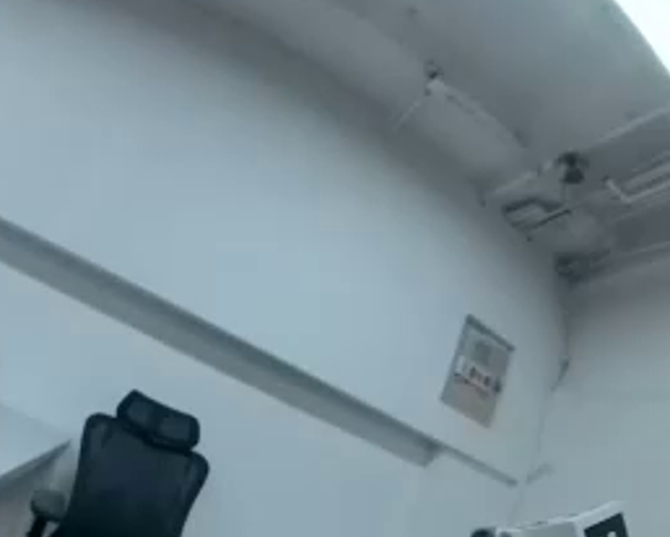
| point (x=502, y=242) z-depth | 2.57 meters |
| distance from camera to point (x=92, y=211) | 1.53 meters |
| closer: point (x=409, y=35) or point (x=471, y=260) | point (x=409, y=35) |
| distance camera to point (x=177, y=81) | 1.89 meters |
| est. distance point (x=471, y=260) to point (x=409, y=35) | 1.27 meters |
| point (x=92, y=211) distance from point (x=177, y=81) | 0.82 meters |
